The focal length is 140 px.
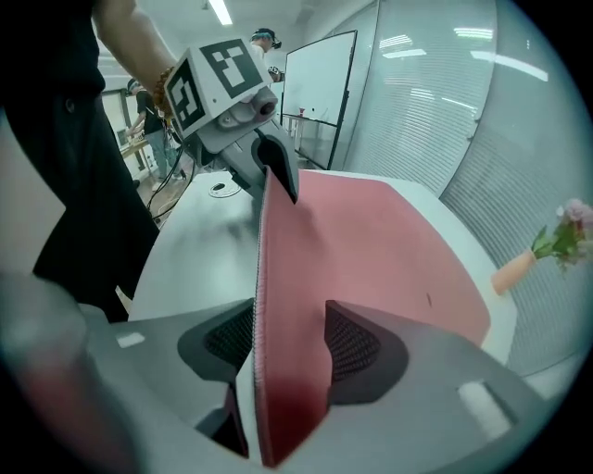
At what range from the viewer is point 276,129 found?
0.154 m

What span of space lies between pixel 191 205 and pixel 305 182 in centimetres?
22.5

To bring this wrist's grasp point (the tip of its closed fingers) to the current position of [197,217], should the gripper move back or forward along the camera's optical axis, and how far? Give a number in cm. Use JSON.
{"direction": "forward", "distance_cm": 8.5}

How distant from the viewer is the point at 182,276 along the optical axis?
12.5cm

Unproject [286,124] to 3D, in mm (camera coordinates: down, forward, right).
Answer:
(-2319, 2544, -167)

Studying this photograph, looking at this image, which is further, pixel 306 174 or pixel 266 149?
pixel 306 174

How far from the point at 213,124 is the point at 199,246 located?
0.139 m

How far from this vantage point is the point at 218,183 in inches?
10.38

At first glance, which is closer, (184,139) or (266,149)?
(184,139)

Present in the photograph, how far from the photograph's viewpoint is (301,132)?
2.266 m

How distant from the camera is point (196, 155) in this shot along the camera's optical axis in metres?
0.122

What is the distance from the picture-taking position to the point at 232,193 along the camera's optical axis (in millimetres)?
244

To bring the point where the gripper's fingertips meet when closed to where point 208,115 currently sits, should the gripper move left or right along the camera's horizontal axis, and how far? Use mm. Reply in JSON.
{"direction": "left", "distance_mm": 63}

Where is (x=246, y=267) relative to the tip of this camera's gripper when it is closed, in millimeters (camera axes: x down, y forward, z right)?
(-15, 41, -46)

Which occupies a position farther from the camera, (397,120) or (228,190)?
(397,120)

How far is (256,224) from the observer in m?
0.195

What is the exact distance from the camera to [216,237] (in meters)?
0.171

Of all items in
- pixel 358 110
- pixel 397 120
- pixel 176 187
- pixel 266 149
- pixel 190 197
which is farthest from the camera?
pixel 176 187

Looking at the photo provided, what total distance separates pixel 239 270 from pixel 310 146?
8.336 feet

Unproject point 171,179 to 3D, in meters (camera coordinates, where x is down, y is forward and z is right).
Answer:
(-0.863, 1.730, -1.971)

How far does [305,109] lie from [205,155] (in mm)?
1715

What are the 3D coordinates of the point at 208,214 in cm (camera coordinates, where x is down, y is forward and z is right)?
(-2.9, 19.9, -13.5)

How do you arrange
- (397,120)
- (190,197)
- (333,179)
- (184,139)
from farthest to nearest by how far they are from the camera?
(397,120) > (333,179) > (190,197) > (184,139)

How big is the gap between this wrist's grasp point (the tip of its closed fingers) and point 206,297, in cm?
8.1

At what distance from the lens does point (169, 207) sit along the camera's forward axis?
1285mm

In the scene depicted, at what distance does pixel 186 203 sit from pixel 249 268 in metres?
0.182

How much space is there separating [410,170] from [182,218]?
45.25 inches
